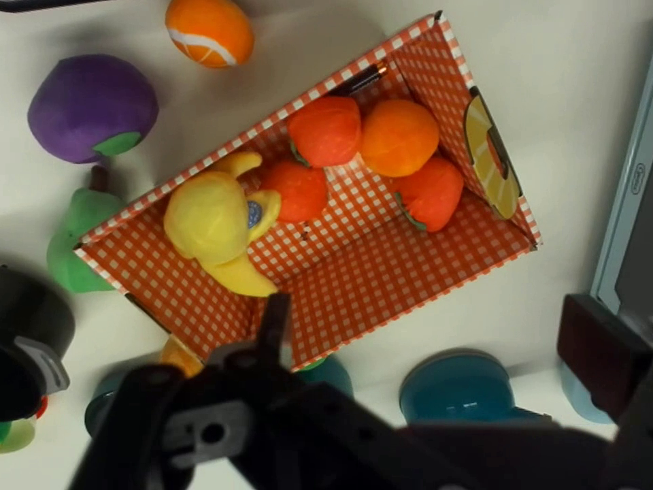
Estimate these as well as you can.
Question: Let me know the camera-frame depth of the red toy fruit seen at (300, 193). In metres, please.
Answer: Roughly 0.362 m from the viewpoint.

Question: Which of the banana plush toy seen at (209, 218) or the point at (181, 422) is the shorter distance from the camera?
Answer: The point at (181, 422) is closer to the camera.

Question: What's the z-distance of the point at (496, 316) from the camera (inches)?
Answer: Close to 20.5 in.

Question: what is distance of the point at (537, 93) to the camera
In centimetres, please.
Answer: It's 39.7 cm away.

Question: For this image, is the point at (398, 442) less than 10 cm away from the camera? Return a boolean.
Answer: True

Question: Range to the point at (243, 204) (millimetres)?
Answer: It's roughly 316 mm from the lens.

